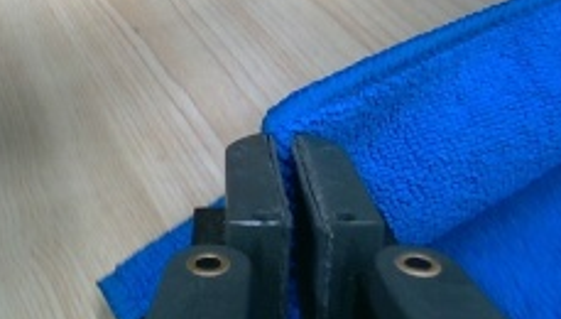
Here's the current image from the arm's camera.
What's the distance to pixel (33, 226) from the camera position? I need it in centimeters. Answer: The camera is 15.8 cm from pixel (33, 226).
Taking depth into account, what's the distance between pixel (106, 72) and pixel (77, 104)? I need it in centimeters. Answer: I get 1.8 cm.
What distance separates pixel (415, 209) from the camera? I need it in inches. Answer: Pixel (415, 209) sits about 4.8 in away.
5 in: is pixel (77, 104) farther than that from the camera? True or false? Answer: True.
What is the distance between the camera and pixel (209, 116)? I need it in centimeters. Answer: About 18.2 cm.
